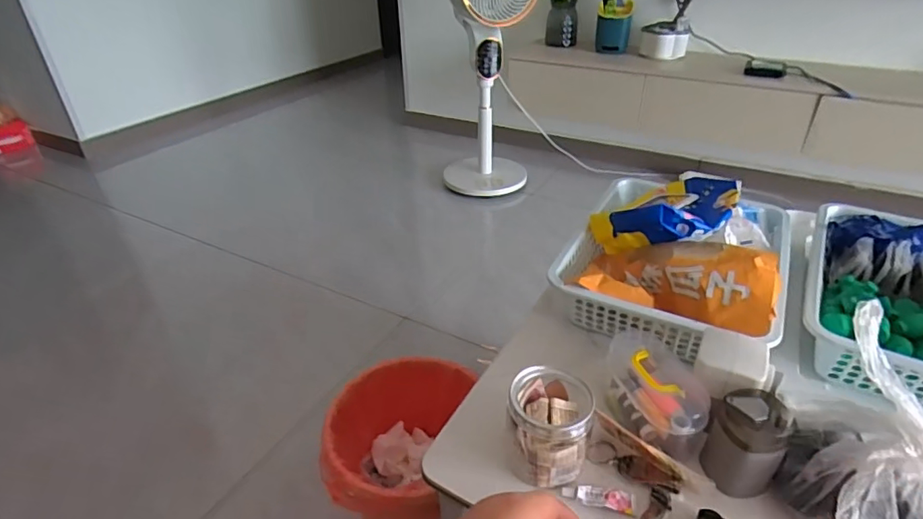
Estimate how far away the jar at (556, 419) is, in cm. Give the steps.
Edge pixels: (549, 367), (549, 488)
Real size ≈ 11.4 cm
Size in the image = 488 − 367 = 121 px
Focal length ≈ 520 px
Depth = focal length × real size / size in the image = 520 × 11.4 / 121 = 49.0 cm
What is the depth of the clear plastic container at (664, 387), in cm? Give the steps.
Edge pixels: (608, 349), (702, 444)
Real size ≈ 13.3 cm
Size in the image = √((702 − 608)² + (444 − 349)²) = 134 px
Depth = focal length × real size / size in the image = 520 × 13.3 / 134 = 51.6 cm
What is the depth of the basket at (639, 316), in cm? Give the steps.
Edge pixels: (547, 271), (789, 270)
Real size ≈ 31.7 cm
Size in the image = √((789 − 547)² + (271 − 270)²) = 242 px
Depth = focal length × real size / size in the image = 520 × 31.7 / 242 = 68.1 cm
